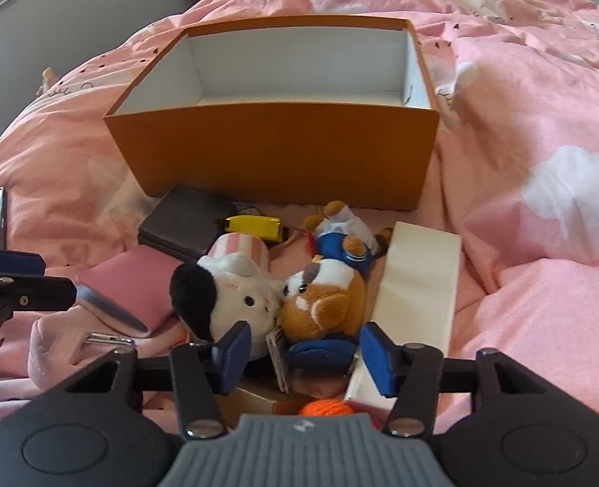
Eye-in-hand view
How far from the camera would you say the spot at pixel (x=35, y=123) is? 319 millimetres
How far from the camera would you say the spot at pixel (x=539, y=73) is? 294 millimetres
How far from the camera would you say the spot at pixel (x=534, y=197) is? 222 millimetres
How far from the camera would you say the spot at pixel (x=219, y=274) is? 228 millimetres
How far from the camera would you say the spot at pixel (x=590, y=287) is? 161 millimetres
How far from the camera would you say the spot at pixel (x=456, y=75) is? 382 millimetres
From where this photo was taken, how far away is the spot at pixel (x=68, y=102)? 365 millimetres
